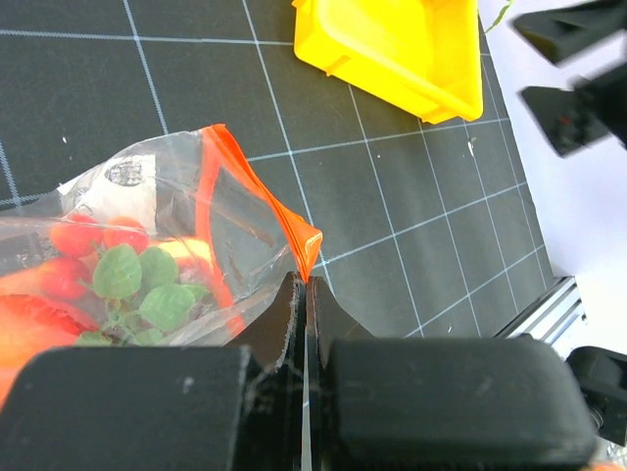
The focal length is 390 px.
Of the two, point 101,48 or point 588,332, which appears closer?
point 101,48

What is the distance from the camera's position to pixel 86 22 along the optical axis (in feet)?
0.90

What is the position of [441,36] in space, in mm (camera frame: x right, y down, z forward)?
(171, -271, 515)

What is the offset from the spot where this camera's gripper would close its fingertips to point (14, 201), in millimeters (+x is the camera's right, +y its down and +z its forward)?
(-181, -40, 85)

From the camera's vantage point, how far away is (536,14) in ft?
1.07

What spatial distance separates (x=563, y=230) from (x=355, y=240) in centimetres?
47.5

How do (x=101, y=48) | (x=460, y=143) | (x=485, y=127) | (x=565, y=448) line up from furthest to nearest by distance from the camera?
(x=485, y=127) > (x=460, y=143) > (x=101, y=48) > (x=565, y=448)

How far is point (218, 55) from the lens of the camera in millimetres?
332

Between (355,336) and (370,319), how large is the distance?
31.3 centimetres

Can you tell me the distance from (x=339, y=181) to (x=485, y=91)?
35.9cm

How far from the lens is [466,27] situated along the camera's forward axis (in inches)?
18.95

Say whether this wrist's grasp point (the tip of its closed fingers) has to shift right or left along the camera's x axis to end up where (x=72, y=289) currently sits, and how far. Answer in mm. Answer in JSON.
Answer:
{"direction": "left", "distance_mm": 135}

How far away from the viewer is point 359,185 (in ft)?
1.33

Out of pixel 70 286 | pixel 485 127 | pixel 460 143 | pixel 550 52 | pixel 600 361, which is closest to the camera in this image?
pixel 70 286

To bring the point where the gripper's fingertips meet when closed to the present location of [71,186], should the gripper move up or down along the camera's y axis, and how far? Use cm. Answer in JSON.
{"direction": "up", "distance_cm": 5.1}

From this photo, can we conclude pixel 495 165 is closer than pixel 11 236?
No

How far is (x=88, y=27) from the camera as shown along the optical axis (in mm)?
273

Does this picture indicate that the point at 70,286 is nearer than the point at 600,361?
Yes

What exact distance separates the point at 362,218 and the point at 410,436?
0.38 m

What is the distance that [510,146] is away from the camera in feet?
2.04

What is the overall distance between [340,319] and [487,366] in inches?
2.62

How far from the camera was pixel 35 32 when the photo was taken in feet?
0.83

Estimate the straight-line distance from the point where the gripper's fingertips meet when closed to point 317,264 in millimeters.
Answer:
211

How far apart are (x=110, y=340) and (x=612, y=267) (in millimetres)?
739

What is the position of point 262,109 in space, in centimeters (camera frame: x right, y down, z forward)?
(-4.8, -11.7, 34.9)

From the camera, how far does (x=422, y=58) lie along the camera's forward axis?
0.50 m

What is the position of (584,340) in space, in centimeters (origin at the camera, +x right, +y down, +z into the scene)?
(48.1, 18.2, 67.7)
